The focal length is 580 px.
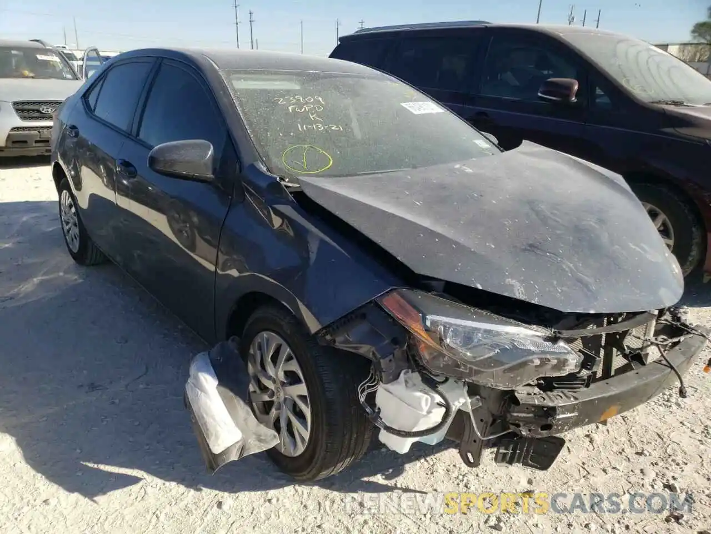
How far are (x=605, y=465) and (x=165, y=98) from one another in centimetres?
286

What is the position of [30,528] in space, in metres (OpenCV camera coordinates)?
(-1.20, 0.97, 2.17)

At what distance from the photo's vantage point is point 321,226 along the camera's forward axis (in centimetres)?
219

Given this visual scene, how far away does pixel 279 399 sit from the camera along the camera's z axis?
7.88ft

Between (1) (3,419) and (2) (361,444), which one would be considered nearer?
(2) (361,444)

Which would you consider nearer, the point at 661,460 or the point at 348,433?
the point at 348,433

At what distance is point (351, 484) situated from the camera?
2.44 metres

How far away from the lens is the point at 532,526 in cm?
223

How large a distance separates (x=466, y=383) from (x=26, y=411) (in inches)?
85.6

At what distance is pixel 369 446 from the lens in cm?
228

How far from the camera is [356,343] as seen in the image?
6.42 feet

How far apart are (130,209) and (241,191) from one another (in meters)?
1.14

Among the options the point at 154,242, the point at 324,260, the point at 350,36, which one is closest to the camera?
the point at 324,260

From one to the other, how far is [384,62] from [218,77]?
12.7ft

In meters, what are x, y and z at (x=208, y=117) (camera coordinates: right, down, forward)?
(-0.71, -0.72, 2.80)

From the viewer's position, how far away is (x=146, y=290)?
11.3ft

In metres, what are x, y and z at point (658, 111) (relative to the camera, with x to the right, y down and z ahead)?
(2.24, -1.15, 4.33)

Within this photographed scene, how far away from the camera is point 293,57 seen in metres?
3.39

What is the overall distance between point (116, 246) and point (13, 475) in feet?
5.25

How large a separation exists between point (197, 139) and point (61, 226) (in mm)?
3119

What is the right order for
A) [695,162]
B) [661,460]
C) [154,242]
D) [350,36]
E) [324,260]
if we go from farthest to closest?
1. [350,36]
2. [695,162]
3. [154,242]
4. [661,460]
5. [324,260]

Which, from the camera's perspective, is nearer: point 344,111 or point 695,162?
point 344,111

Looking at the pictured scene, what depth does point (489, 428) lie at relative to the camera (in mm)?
1994
